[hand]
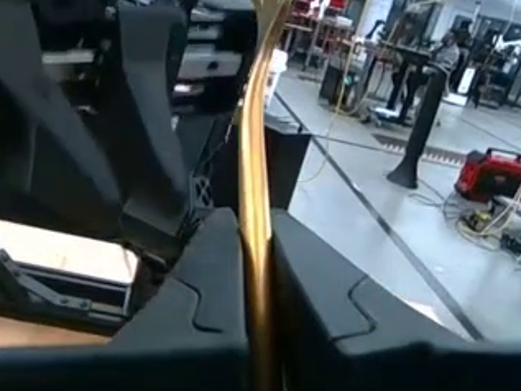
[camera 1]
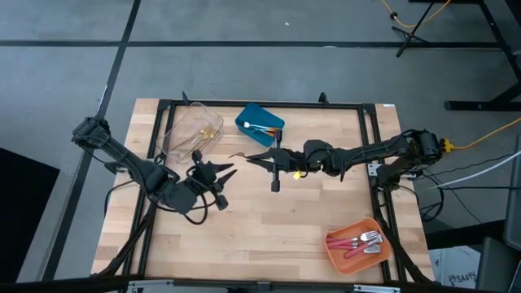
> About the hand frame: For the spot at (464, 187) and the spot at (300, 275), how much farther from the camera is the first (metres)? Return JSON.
{"answer_m": 4.06}
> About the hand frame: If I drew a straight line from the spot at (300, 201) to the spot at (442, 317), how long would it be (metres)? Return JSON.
{"answer_m": 1.18}
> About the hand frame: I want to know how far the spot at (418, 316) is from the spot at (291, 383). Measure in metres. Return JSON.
{"answer_m": 0.02}
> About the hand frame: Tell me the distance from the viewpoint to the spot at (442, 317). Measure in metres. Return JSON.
{"answer_m": 2.57}
